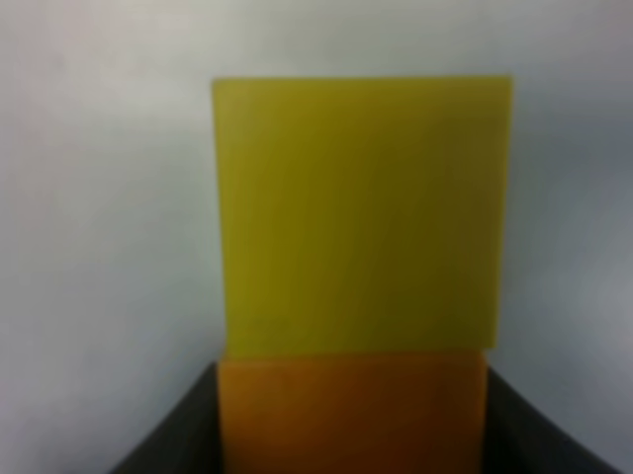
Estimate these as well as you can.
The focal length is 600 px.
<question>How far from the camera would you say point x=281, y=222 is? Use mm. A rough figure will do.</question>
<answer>roughly 85 mm</answer>
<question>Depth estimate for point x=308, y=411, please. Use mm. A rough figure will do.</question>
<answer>roughly 92 mm</answer>
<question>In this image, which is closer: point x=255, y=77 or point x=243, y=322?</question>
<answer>point x=243, y=322</answer>
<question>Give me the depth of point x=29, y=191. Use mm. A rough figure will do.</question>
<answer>roughly 115 mm</answer>
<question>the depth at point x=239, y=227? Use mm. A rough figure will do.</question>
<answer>roughly 85 mm</answer>
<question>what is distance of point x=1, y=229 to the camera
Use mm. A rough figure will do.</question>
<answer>roughly 116 mm</answer>
